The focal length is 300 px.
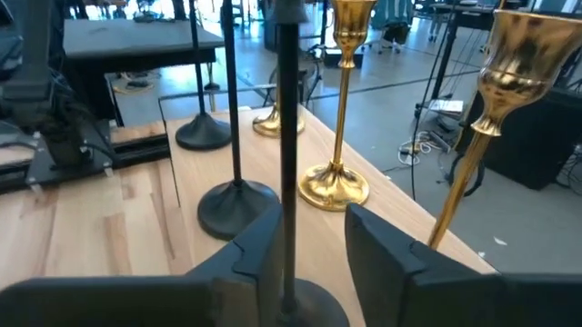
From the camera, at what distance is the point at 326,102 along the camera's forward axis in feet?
10.488

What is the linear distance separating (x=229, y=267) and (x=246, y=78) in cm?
390.2

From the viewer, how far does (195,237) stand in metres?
0.224

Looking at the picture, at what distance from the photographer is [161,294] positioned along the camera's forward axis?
0.035 meters

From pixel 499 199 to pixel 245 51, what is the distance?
4256 mm

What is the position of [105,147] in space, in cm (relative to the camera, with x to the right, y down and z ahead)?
(-34.3, -3.2, 55.3)

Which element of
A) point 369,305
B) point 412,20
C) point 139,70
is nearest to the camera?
point 369,305

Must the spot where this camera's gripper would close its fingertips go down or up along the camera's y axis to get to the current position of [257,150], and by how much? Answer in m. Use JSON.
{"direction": "up", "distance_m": 0.035}

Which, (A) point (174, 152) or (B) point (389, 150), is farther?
(B) point (389, 150)

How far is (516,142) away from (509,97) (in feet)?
7.474

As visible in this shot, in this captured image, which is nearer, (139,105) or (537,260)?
(537,260)

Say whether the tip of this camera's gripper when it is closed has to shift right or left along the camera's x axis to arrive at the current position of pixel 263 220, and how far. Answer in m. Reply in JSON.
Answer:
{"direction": "left", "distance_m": 0.018}

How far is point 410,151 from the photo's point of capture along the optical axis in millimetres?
2328

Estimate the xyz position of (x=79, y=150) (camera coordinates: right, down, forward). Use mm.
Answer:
(-367, -25, 515)

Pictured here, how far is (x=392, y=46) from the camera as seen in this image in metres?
5.341

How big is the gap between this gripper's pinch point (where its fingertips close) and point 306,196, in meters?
0.154

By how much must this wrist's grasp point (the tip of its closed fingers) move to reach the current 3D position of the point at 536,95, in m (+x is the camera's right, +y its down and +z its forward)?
(0.088, -0.046, 0.008)

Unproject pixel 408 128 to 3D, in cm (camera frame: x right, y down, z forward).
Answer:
(108.6, -32.8, 267.6)

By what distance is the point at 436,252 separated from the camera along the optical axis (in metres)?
0.069

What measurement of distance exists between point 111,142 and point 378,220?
675 mm

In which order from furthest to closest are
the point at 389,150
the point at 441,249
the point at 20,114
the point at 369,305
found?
the point at 389,150
the point at 20,114
the point at 441,249
the point at 369,305

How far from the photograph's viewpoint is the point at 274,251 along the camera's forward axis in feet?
0.245

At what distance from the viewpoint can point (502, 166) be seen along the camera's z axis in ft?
6.651

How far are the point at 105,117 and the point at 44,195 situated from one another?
0.382 meters

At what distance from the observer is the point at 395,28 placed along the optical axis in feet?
16.934

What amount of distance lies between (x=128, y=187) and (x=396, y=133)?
2448 millimetres

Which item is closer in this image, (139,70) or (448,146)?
(139,70)
